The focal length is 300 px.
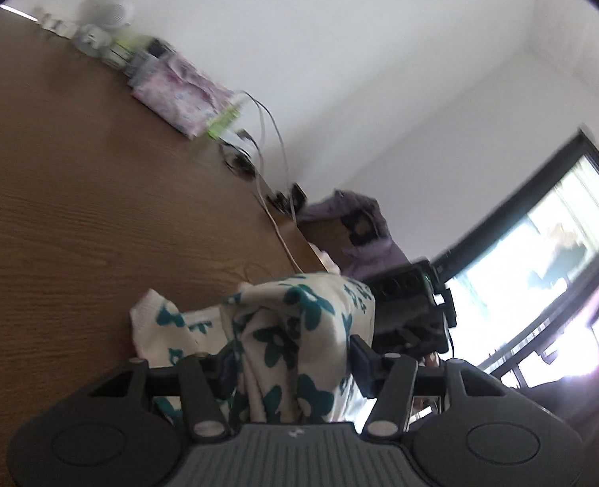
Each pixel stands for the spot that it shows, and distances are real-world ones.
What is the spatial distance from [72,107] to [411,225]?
1394 mm

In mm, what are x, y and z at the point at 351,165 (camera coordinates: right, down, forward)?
(258, -391, 1420)

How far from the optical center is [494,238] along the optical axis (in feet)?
4.037

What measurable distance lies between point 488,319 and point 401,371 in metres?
1.592

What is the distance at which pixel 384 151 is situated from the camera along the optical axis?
1455mm

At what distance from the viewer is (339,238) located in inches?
44.35

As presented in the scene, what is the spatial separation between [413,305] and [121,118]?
0.455 metres

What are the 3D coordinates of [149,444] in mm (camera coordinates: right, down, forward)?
(-31, 41, 45)

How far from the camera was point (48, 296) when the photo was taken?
0.398 ft

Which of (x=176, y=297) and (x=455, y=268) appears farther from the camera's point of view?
(x=455, y=268)

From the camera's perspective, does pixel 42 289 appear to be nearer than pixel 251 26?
Yes

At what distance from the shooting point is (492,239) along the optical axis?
4.048 ft

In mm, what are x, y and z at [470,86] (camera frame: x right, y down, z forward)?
(962, -917, 1305)

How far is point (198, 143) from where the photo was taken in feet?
1.793

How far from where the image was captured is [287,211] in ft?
2.454

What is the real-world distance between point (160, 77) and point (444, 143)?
1.371 metres

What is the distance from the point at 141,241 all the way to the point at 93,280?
0.074m

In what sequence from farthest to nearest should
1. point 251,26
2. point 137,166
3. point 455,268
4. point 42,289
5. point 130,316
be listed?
point 455,268
point 251,26
point 137,166
point 130,316
point 42,289

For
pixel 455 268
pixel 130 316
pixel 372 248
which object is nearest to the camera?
pixel 130 316

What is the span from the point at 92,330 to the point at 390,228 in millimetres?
1403

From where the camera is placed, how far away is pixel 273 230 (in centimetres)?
56.5

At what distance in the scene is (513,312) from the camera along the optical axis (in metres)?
1.265

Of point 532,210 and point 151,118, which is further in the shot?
point 532,210
